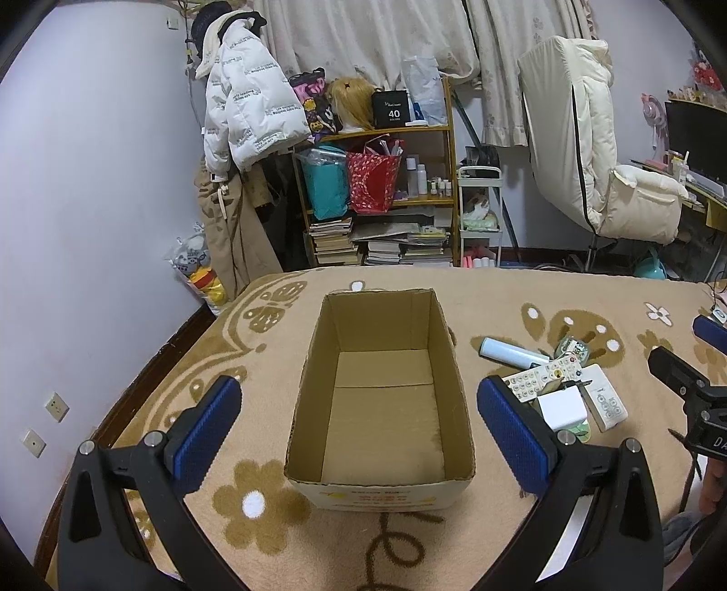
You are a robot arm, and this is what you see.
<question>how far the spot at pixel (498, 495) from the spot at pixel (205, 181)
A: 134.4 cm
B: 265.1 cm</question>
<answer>A: 134.4 cm</answer>
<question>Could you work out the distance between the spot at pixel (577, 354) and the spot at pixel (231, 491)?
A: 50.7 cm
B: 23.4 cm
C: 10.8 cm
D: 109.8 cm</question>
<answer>A: 50.7 cm</answer>
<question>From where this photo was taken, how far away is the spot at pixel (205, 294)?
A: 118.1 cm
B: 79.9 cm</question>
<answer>A: 118.1 cm</answer>
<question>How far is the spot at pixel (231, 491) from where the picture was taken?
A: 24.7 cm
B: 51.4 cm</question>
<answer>A: 24.7 cm</answer>
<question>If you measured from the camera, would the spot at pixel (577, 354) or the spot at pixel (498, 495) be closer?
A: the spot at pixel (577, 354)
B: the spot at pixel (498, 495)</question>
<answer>B: the spot at pixel (498, 495)</answer>
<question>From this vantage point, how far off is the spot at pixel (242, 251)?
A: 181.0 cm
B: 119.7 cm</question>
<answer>B: 119.7 cm</answer>
